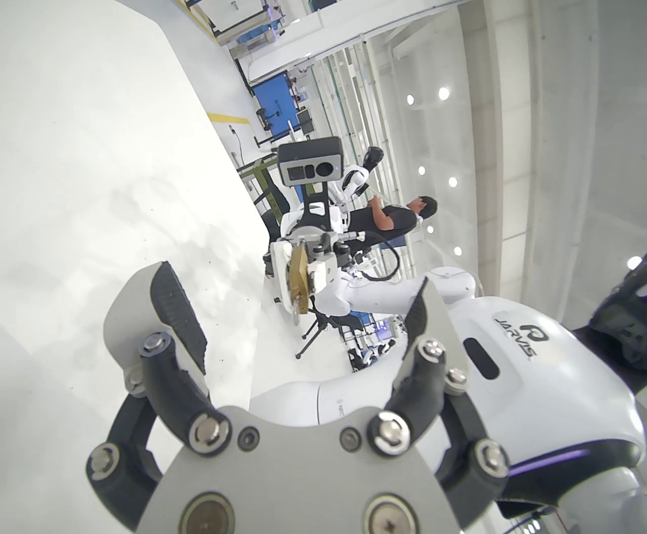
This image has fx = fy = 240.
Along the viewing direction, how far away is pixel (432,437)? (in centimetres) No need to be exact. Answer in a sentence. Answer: Pixel (432,437) has a depth from the camera of 31 centimetres.
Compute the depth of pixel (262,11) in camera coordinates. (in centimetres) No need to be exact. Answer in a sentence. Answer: Relative to the camera, pixel (262,11) sits at a depth of 374 centimetres.
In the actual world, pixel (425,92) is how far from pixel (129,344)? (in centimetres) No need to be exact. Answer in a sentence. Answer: The real-world distance between pixel (425,92) and pixel (129,344) is approximately 556 centimetres.
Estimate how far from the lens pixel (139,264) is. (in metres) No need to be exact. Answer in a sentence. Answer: The range from the camera to pixel (139,264) is 0.26 metres.
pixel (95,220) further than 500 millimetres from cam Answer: no
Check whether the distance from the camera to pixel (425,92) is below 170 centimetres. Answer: no
